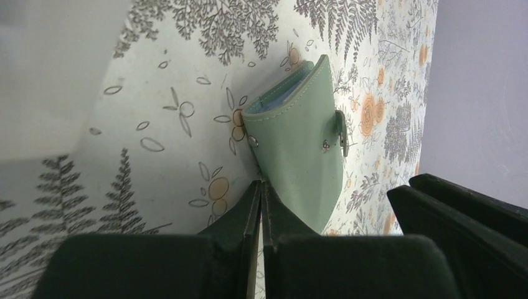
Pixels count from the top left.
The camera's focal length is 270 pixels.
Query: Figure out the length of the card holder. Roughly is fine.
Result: Approximately 0.10 m
